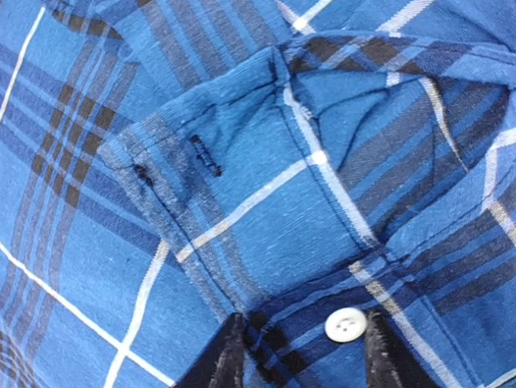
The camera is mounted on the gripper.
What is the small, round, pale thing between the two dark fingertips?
A white button

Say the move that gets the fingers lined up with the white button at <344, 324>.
Roughly 1.1 centimetres to the right and 0.6 centimetres up.

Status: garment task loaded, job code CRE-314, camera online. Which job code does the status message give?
The job code is CRE-314.

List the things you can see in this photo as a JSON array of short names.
["blue plaid garment", "white button", "buttonhole", "dark gripper fingertips"]

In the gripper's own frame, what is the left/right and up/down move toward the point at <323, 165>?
That's 0.5 centimetres to the right and 4.5 centimetres up.

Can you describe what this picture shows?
A close-up of blue plaid fabric from a garment, with an opened flap that has a stitched buttonhole, a button near the gripper's dark fingertips, and white and dark stripes across the cloth.

